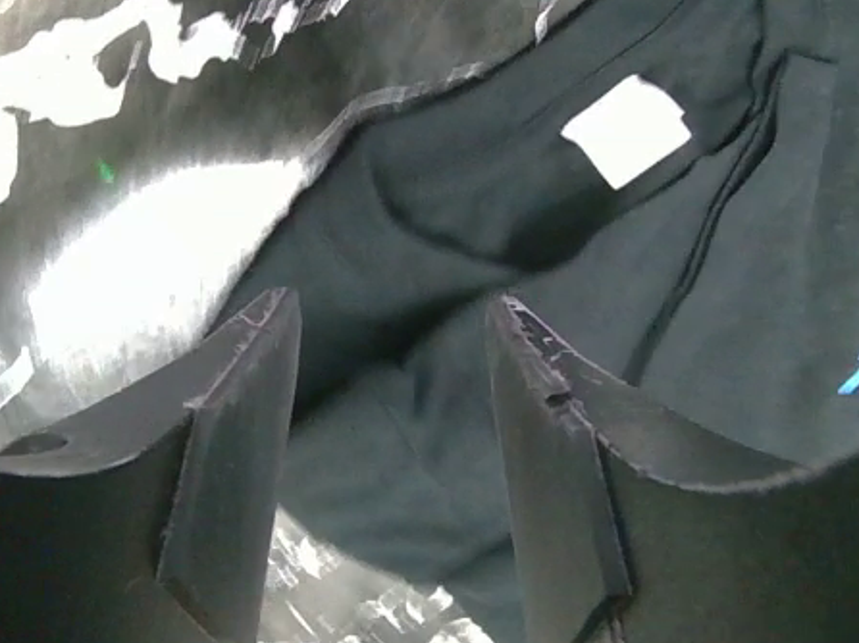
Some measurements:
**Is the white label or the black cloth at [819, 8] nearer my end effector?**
The white label

